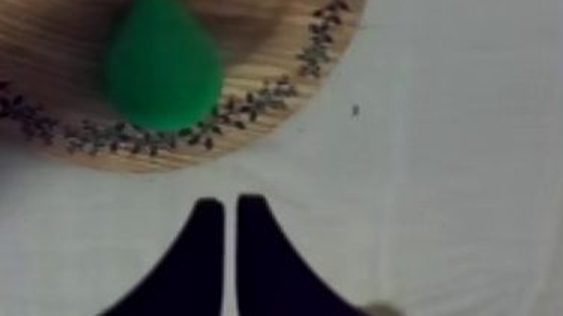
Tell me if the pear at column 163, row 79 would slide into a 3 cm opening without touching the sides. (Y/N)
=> N.
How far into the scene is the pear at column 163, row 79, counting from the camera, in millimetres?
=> 289 mm.
